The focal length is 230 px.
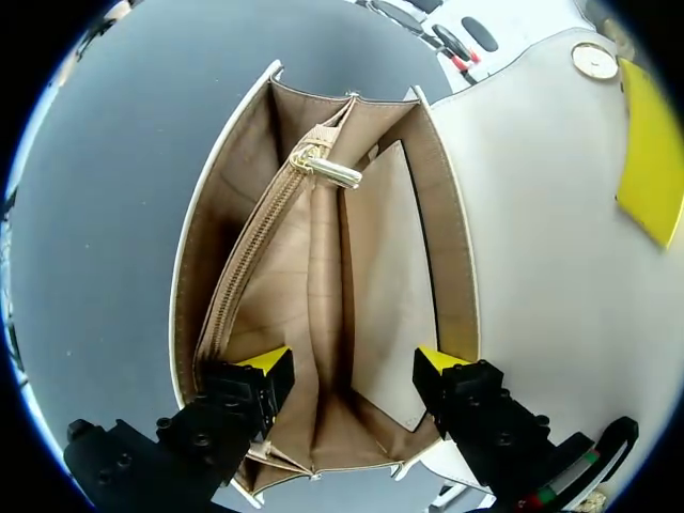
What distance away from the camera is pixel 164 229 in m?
0.121

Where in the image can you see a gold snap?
(591, 59)

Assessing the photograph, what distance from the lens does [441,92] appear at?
1.049ft

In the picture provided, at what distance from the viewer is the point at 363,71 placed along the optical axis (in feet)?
0.729

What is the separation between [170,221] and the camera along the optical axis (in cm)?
12.4

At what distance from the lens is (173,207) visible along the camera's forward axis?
125mm

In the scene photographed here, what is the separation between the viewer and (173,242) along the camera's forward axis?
4.95 inches

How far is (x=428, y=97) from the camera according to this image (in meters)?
0.291

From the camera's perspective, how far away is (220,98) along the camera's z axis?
13.7 cm

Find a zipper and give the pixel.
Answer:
(248,252)
